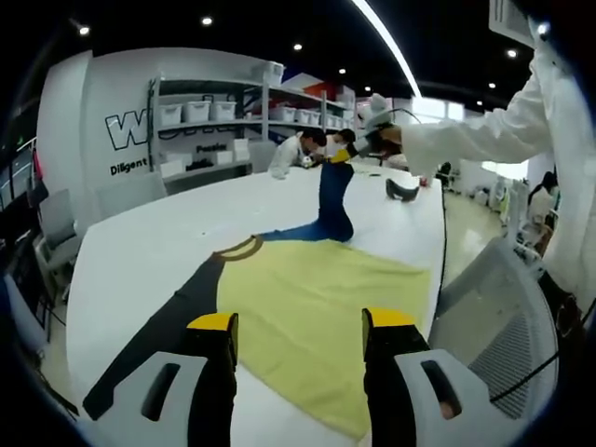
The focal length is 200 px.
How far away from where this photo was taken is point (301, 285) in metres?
0.351

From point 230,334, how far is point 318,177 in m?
1.197

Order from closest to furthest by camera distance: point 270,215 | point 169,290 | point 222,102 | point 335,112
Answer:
point 169,290
point 270,215
point 222,102
point 335,112

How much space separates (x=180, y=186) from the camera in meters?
2.157

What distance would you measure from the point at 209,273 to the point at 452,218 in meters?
3.551

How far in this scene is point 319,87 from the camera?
399.0cm

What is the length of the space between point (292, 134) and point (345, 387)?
158.64 inches

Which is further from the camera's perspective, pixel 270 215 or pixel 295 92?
pixel 295 92

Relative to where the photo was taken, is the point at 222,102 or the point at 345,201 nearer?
the point at 345,201

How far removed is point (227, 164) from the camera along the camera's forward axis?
2249 millimetres

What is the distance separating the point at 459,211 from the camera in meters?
2.931

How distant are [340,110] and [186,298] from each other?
505.0 cm

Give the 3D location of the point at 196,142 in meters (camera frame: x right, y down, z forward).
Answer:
(-1.488, -1.137, 2.304)

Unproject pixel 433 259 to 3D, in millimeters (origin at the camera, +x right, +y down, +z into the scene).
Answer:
(329, 90, 413)

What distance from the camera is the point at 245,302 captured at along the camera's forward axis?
1.001 feet

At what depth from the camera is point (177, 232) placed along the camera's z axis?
52.4 cm

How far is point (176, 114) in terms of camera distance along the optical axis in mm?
1538
